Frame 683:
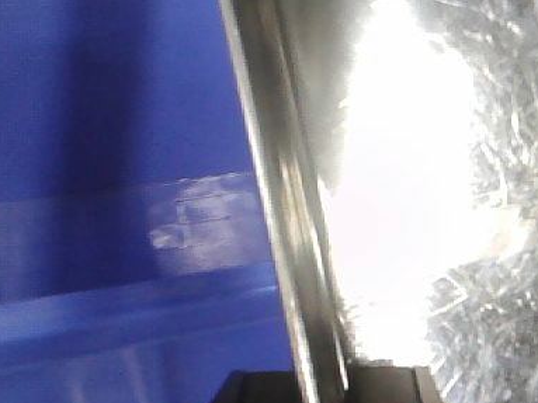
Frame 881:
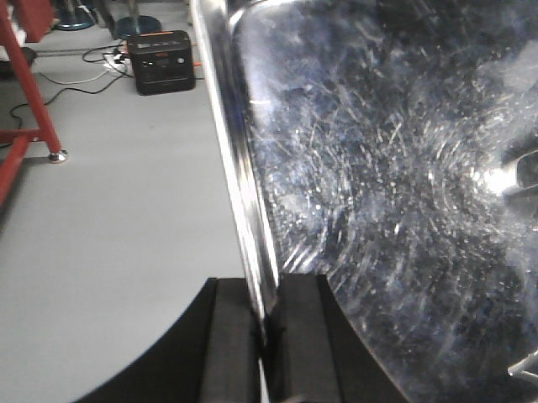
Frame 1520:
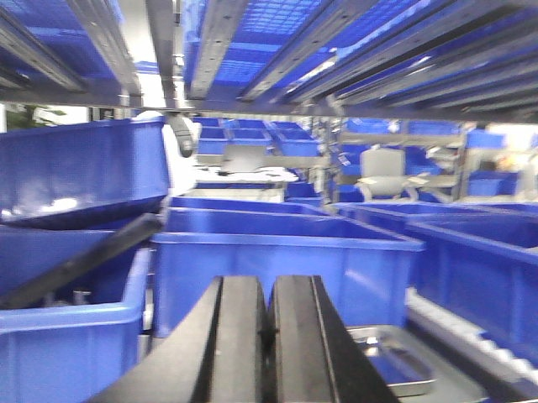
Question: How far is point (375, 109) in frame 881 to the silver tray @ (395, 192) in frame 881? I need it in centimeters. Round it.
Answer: Best guess: 4 cm.

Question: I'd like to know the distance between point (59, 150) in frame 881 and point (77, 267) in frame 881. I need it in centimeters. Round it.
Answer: ~80 cm

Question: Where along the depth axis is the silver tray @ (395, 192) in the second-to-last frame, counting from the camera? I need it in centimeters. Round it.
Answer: Estimated at 19 cm.

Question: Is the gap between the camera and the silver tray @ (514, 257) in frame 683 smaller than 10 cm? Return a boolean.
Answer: false

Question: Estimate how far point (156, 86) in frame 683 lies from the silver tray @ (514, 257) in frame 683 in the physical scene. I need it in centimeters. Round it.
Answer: approx 41 cm

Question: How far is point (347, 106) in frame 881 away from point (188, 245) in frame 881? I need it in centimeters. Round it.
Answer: They're about 139 cm apart.

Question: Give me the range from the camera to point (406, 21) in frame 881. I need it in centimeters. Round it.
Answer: I'd estimate 21 cm.

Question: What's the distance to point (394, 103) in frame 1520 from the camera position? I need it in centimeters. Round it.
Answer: I'd say 134 cm.

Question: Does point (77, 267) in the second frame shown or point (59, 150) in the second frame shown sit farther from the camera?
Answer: Point (59, 150) in the second frame shown is farther.

